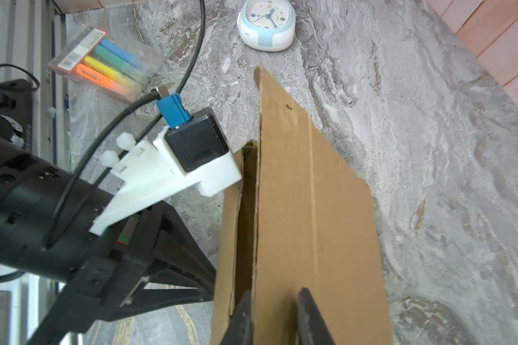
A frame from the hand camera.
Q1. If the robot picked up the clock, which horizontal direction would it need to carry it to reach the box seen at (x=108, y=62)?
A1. left

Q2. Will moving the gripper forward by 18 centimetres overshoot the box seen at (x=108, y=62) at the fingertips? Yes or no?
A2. no

